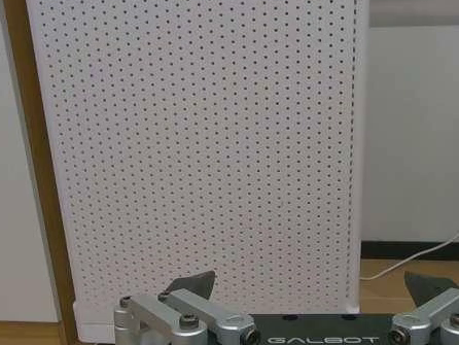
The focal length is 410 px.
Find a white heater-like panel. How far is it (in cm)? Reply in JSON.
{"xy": [196, 119], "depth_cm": 68.1}
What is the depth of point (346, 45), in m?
0.63
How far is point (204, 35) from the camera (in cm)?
64.4
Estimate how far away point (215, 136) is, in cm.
68.6
